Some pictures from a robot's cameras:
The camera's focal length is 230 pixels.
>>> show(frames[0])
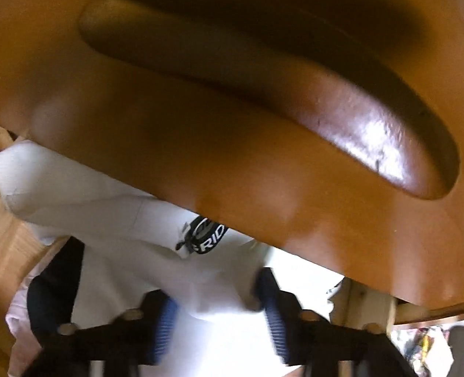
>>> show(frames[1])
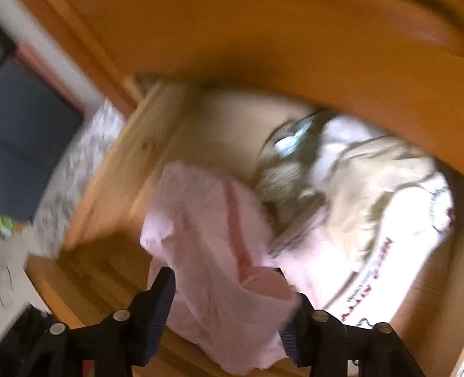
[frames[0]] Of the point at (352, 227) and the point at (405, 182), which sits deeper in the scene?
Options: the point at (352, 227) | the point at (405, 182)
the point at (352, 227)
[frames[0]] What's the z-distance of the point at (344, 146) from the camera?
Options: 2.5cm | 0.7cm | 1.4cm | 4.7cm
4.7cm
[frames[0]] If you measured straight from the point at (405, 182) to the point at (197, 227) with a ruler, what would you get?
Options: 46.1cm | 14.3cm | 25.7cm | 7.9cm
7.9cm
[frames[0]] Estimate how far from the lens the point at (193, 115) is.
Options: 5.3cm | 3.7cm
5.3cm
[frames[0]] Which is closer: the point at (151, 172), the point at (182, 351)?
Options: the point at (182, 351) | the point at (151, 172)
the point at (151, 172)
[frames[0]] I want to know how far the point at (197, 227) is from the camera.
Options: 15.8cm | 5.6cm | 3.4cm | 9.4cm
9.4cm
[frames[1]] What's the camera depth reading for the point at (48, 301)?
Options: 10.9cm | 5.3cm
10.9cm
